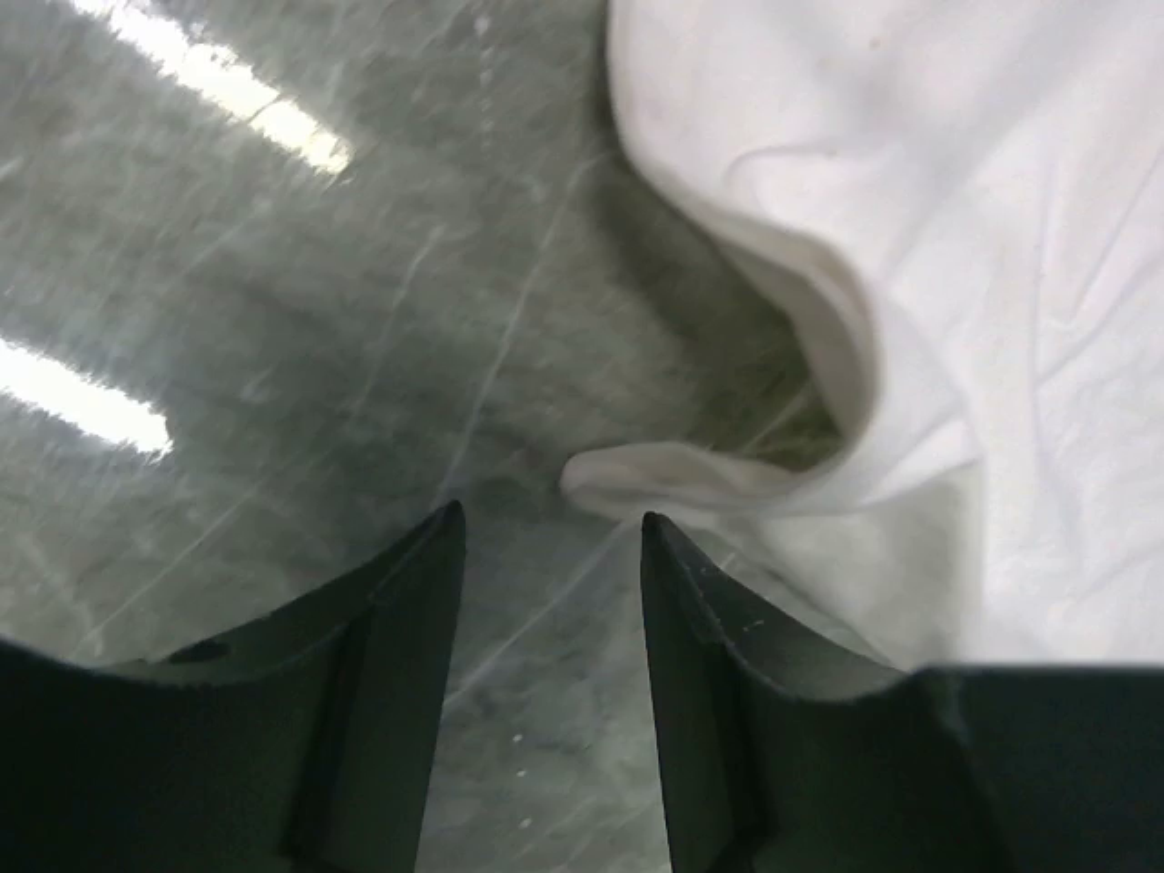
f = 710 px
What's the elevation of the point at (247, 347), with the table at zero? about 0 millimeters
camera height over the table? about 142 millimeters
